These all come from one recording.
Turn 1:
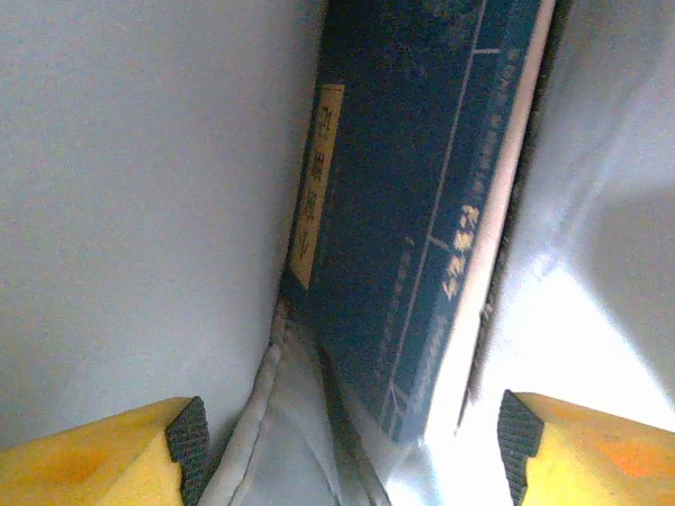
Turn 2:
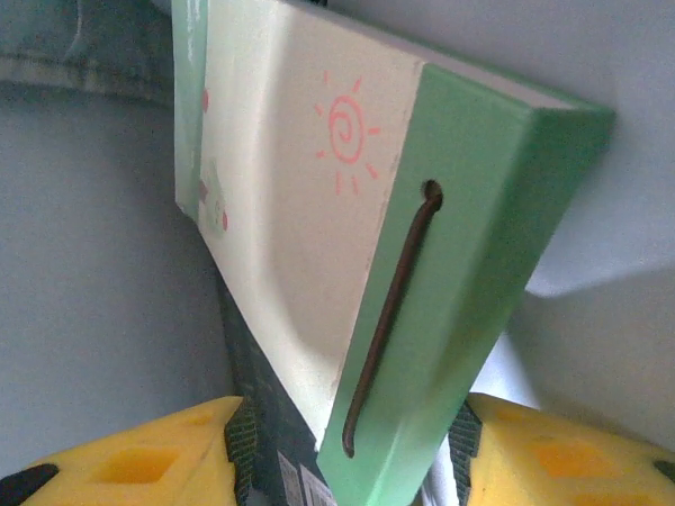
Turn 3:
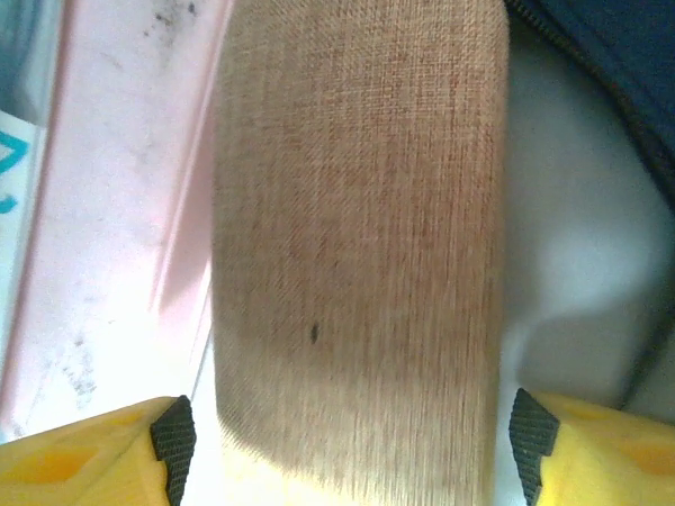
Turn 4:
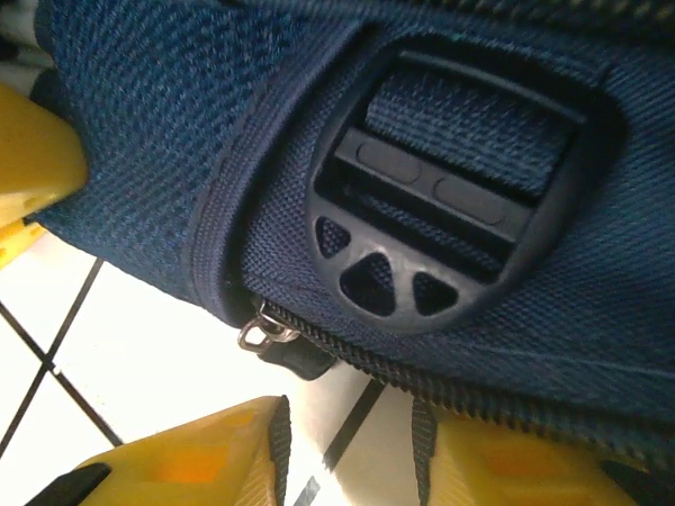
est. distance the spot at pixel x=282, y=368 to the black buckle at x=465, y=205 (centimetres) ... 7.7
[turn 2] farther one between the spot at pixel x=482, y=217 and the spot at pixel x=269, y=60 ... spot at pixel x=269, y=60
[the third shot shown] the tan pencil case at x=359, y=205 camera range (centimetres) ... 8.2
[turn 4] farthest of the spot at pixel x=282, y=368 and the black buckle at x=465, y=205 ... spot at pixel x=282, y=368
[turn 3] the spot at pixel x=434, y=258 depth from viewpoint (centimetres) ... 7.9
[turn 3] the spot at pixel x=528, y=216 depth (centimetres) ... 9.8
